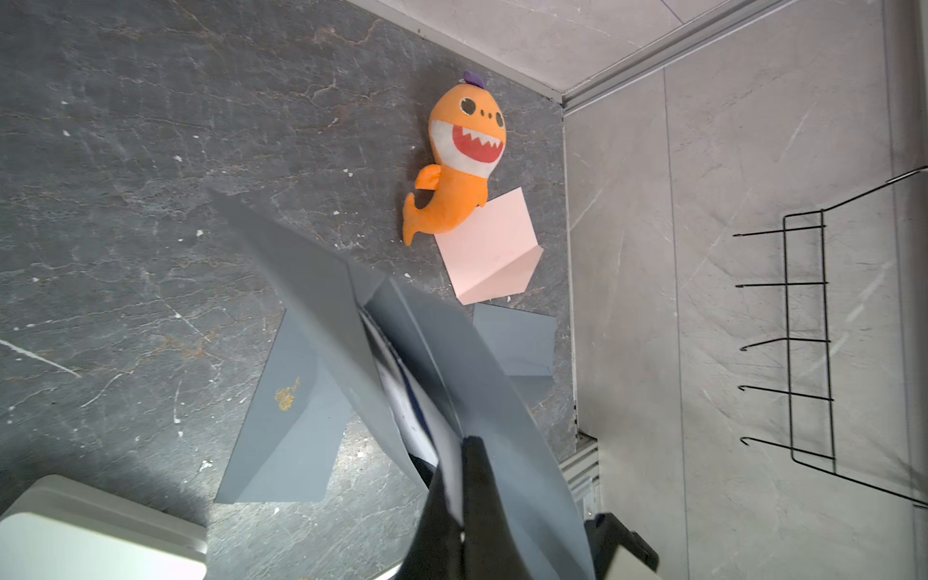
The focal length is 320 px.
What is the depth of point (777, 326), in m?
0.502
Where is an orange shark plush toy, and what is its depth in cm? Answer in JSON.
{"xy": [465, 122], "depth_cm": 43.3}
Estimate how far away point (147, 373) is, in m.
0.300
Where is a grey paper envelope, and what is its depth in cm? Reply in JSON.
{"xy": [285, 452], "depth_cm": 36.5}
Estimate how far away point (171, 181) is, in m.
0.315
